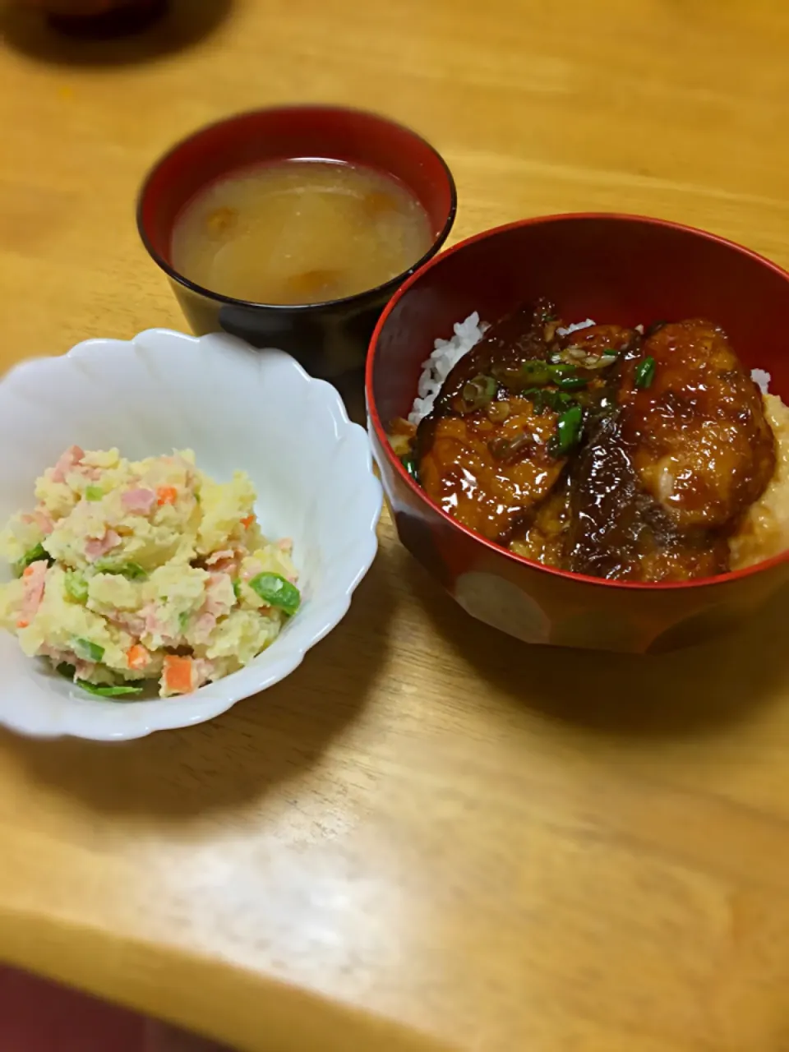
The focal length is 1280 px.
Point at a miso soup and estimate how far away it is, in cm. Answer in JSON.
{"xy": [300, 232], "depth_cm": 45.0}
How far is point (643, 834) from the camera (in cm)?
36.1
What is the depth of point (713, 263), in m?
0.407
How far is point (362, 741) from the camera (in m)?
0.378
